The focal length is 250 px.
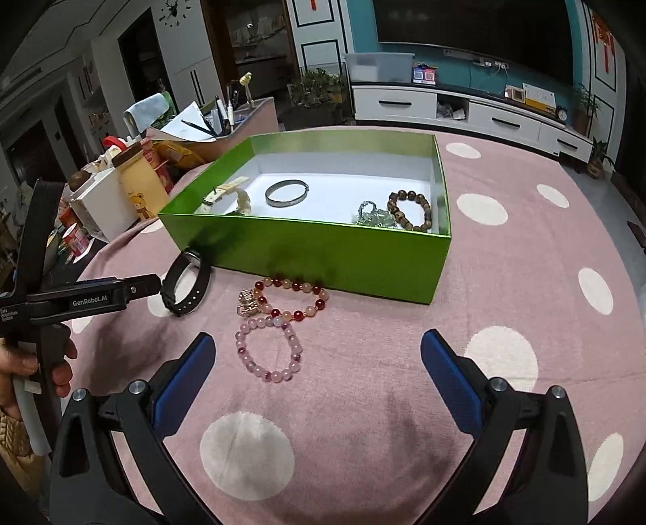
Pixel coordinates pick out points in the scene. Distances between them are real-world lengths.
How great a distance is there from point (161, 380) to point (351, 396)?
0.124 meters

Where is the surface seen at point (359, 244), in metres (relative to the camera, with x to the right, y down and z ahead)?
(0.027, -0.012, 0.163)

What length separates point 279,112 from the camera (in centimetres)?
266.0

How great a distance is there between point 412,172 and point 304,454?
335 millimetres

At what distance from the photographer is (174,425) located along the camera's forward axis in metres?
0.062

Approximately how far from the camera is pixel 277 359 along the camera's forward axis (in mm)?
178

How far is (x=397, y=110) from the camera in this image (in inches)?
57.28

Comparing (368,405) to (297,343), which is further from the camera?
(297,343)

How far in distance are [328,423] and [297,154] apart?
337 millimetres

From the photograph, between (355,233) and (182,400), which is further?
(355,233)

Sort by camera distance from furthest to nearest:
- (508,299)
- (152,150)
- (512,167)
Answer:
1. (152,150)
2. (512,167)
3. (508,299)

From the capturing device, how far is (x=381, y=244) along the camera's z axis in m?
0.157

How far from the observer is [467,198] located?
27.8cm

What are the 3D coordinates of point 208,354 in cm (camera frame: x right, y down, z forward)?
(-5.1, 4.2, 10.1)

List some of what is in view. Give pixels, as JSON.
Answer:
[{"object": "pink bracelet", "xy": [269, 349]}]

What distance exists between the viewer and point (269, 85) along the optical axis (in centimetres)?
282.4

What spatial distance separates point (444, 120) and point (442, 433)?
6.075 ft

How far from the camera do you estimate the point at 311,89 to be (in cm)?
159.8
